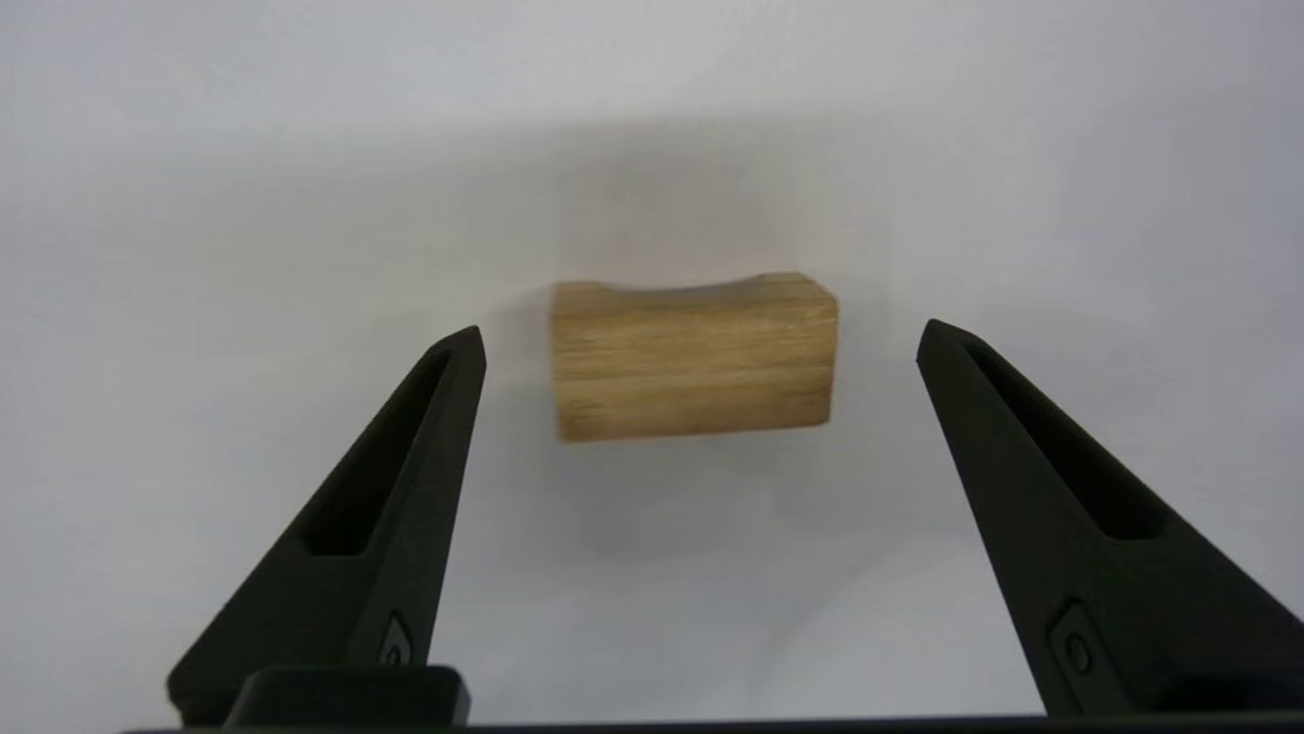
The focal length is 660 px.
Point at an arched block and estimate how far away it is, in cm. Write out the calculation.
Position in the image: (694, 358)
Opposite edges: (552, 363), (837, 350)
Apparent span = sqrt((837 - 552)^2 + (363 - 350)^2) = 285 px
Real span ≈ 5.6 cm
Depth = focal length * real span / apparent span = 660 * 5.6 / 285 = 13.0 cm
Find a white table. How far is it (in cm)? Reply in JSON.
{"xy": [203, 203], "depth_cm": 13.9}
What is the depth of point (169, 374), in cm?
15.0
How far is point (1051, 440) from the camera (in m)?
0.092
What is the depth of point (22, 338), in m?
0.144
